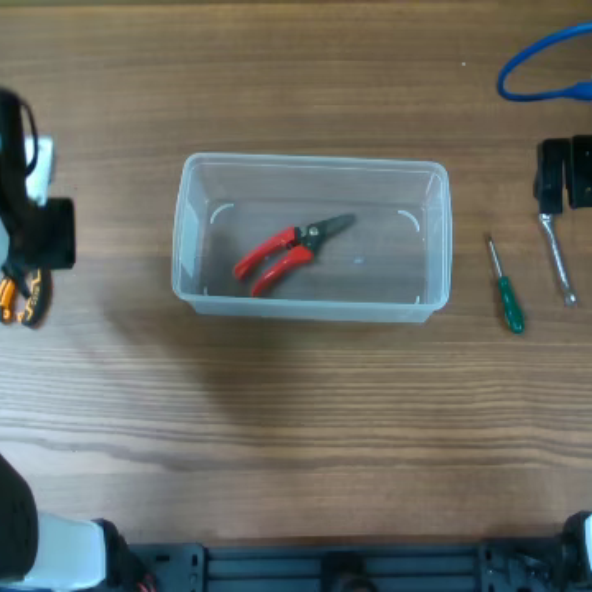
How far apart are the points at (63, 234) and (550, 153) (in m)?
0.467
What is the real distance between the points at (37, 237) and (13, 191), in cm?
11.6
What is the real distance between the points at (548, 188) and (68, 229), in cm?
45.7
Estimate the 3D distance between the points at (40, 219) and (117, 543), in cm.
30.9
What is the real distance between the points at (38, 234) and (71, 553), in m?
0.280
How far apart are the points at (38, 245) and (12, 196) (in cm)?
14.2
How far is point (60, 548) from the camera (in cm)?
59.3
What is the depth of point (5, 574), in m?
0.448
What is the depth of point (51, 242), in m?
0.723
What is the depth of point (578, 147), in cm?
67.6
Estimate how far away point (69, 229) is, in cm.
72.7
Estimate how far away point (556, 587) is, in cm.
74.5
